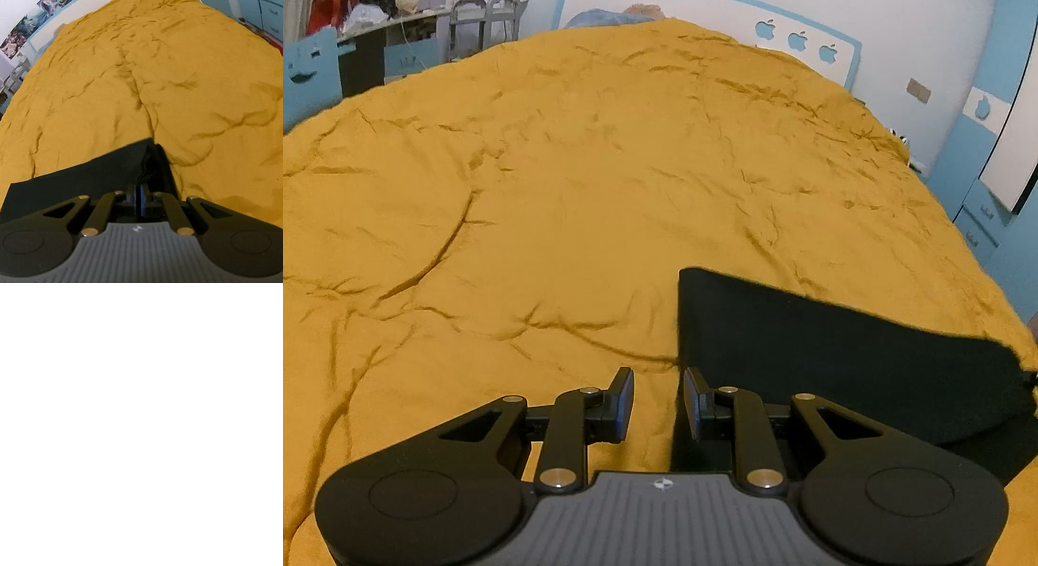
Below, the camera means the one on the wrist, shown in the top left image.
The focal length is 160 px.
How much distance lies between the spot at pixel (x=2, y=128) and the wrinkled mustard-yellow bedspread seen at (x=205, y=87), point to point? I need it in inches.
43.4 in
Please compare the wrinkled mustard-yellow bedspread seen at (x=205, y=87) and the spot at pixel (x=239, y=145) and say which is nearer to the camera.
The spot at pixel (x=239, y=145)
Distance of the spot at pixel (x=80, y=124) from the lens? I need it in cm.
33.6 cm
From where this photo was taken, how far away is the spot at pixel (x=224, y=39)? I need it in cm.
30.4 cm
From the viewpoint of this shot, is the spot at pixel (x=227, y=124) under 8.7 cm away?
No
